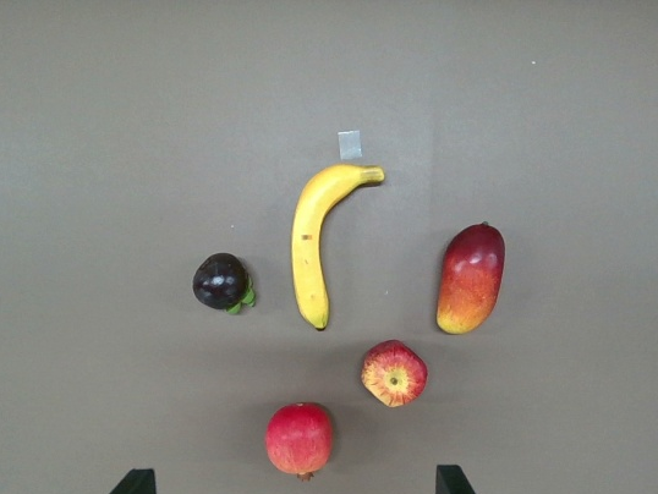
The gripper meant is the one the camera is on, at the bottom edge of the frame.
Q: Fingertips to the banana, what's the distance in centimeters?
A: 39.1
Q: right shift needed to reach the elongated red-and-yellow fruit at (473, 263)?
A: yes
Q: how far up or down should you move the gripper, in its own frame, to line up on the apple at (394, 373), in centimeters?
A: down by 4.6
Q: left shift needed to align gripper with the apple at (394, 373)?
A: no
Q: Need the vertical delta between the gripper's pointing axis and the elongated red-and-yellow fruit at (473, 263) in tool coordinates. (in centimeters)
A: up by 7.0
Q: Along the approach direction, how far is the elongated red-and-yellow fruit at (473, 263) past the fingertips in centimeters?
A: 32.6
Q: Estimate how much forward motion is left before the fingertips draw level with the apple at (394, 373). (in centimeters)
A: 33.4
